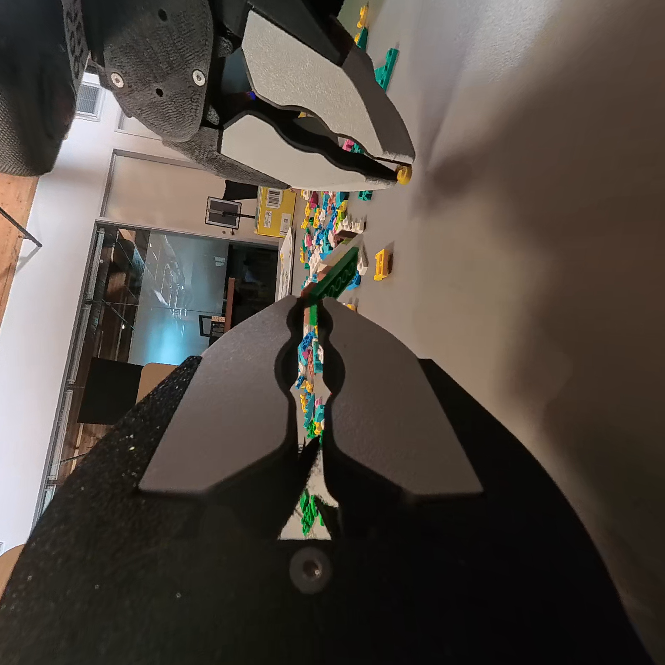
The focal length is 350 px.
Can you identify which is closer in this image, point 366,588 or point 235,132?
point 366,588

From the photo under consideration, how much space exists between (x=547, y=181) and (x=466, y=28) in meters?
0.101

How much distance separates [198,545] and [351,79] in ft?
0.550

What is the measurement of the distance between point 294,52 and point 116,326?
4.294 metres

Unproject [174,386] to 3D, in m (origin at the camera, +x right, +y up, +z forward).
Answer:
(-0.039, -0.013, 0.083)

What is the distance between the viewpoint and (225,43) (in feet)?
0.456

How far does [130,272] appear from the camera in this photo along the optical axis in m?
3.848

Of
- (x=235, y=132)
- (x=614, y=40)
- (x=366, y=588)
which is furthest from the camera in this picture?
(x=235, y=132)

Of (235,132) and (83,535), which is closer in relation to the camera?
(83,535)

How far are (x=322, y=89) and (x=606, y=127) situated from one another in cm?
10.6

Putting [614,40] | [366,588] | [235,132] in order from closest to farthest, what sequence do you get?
[366,588], [614,40], [235,132]

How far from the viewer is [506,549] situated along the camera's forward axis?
0.192 ft

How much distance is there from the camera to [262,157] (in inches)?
6.92

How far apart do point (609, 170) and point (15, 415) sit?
4.498m

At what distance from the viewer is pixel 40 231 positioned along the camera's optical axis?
3.564 m

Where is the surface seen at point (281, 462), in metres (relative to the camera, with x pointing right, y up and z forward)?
(-0.011, -0.026, 0.069)

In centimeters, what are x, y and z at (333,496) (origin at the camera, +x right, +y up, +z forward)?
(0.0, -3.6, 7.7)

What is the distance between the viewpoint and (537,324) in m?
0.109

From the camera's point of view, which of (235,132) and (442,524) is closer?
(442,524)

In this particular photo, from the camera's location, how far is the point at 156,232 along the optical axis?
13.144 ft

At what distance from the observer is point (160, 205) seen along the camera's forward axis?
13.372 ft

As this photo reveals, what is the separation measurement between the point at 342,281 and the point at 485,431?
0.323ft

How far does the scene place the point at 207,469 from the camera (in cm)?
6.6
